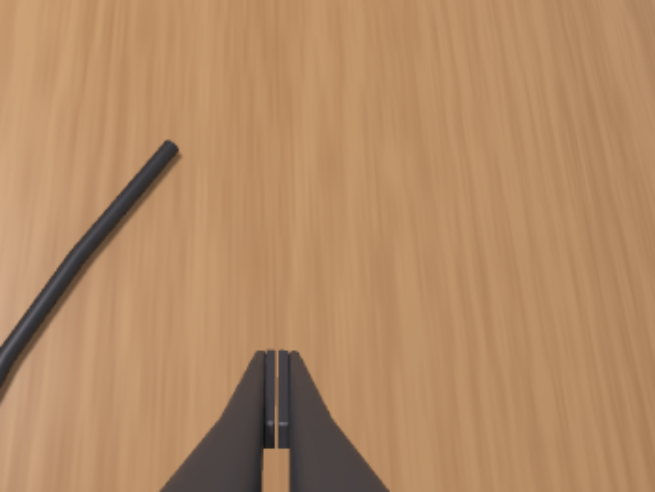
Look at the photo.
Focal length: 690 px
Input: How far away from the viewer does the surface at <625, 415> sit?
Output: 29.9 cm
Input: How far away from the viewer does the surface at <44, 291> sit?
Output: 22.6 cm
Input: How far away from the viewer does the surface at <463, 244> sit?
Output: 30.0 cm
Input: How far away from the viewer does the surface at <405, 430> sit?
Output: 26.2 cm
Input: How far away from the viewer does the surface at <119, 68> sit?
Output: 27.0 cm
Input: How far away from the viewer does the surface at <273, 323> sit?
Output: 25.8 cm
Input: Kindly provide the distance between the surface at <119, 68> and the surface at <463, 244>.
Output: 16.1 cm
